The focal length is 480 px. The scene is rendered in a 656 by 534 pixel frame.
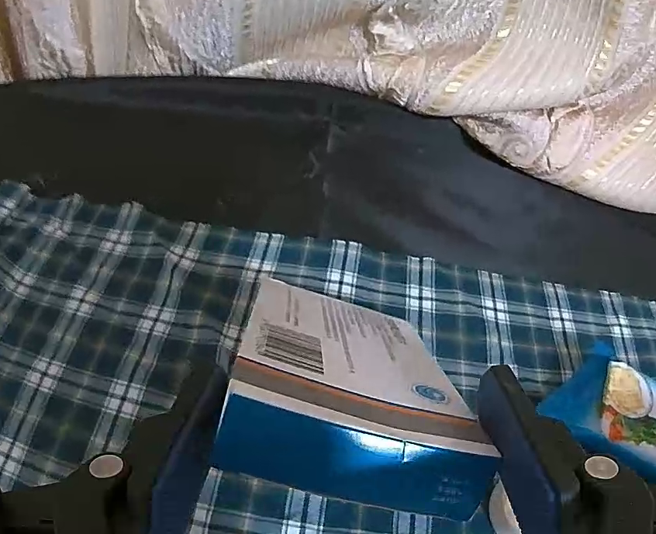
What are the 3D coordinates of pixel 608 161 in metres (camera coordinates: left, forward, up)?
(-0.195, 0.287, 0.073)

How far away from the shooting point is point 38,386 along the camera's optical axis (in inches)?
6.54

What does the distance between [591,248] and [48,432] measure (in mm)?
302

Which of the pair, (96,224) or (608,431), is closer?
(608,431)

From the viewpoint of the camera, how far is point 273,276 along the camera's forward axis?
0.721 ft

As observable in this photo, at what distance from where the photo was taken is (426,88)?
28.1cm

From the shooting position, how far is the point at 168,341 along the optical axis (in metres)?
0.19

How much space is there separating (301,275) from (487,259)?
0.10m

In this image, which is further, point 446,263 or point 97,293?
point 446,263

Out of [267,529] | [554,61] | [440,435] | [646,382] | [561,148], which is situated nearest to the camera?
[440,435]

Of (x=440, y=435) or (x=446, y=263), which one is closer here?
(x=440, y=435)

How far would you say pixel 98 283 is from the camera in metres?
0.20

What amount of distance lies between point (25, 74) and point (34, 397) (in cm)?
29.6

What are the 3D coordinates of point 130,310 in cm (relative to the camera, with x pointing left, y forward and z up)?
(8.7, 19.7, -1.9)

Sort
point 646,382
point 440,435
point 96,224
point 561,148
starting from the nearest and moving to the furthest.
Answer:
point 440,435 < point 646,382 < point 96,224 < point 561,148

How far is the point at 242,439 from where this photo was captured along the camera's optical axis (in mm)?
88

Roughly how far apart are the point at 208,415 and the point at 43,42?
343 mm

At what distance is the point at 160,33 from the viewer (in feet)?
0.97

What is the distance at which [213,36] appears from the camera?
11.62 inches

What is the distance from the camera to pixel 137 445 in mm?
80

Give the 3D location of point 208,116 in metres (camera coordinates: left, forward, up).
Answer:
(0.080, 0.299, 0.098)

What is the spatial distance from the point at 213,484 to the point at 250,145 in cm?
19.9

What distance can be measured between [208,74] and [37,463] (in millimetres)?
272
